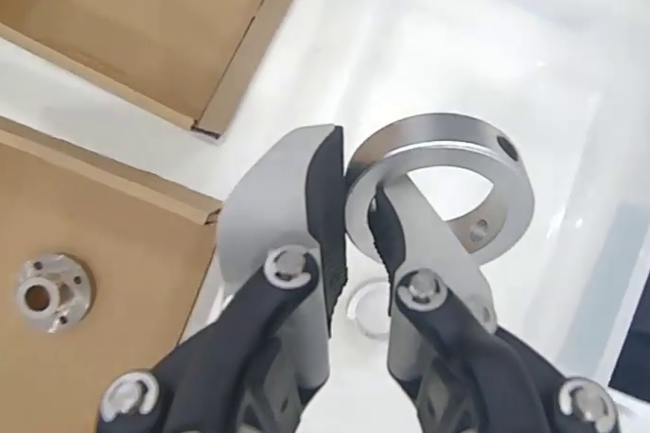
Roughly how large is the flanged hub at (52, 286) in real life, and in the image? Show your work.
Physical span ≈ 5.4 cm
Opposite edges: (39, 256), (69, 325)
Span in pixels = √((69 - 39)² + (325 - 256)²) = 75 px
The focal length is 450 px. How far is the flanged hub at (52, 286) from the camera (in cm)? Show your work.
Distance from the camera = focal length × physical span / span in pixels = 450 × 5.4 / 75 = 32.4 cm
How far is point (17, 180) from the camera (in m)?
0.32
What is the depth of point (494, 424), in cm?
6.5
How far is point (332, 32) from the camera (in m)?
0.34
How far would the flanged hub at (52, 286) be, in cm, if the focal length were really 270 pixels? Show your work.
Distance from the camera = focal length × physical span / span in pixels = 270 × 5.4 / 75 = 19.4 cm
